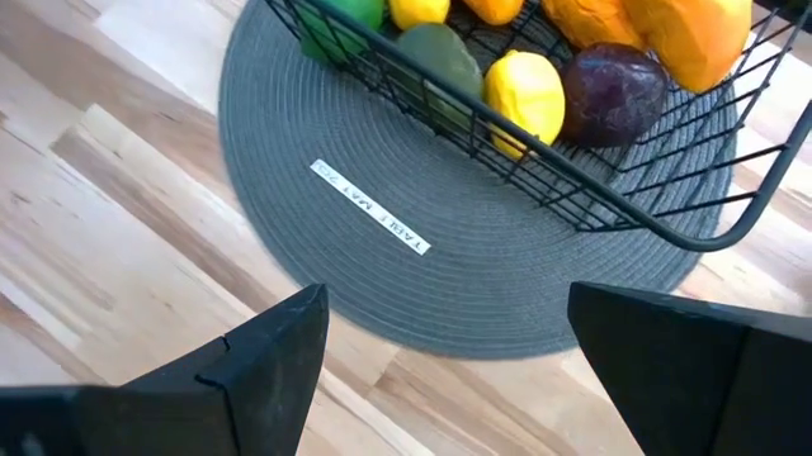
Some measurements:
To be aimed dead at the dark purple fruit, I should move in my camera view up.
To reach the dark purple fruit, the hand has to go right.
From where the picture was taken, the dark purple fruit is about 240 mm away.
